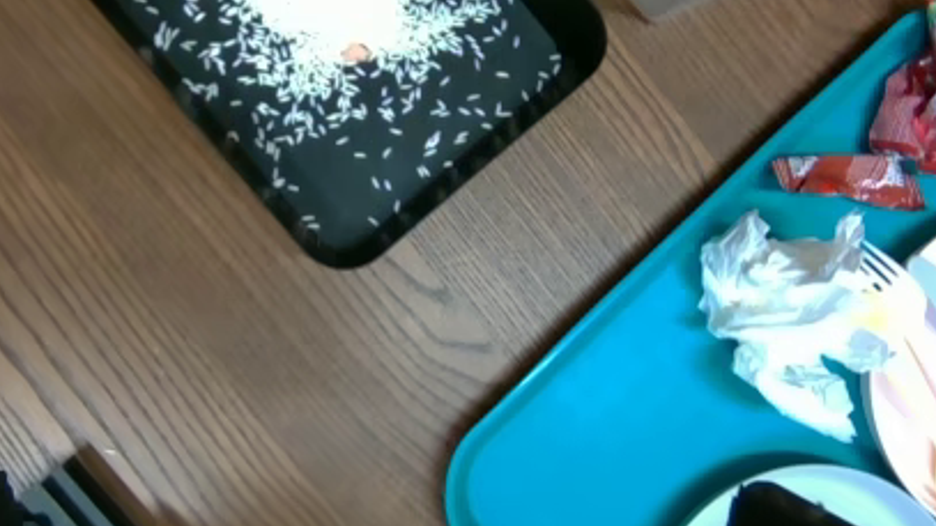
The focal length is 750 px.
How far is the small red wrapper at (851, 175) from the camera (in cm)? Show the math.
True size ≈ 8.0 cm
Endpoints: (773, 162), (918, 187)
Size in the image = √((918 − 773)² + (187 − 162)²) = 147 px
Distance from the camera = focal length × true size / size in the image = 750 × 8.0 / 147 = 40.8 cm
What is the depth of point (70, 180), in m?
0.38
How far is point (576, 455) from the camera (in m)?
0.40
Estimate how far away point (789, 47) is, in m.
0.41
